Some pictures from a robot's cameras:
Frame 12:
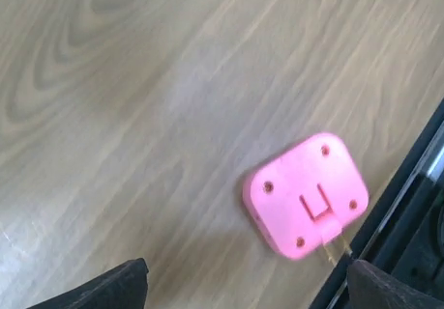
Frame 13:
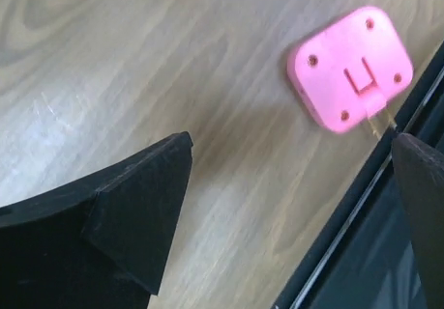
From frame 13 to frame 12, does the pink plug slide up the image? No
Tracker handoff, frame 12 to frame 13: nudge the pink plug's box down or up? Up
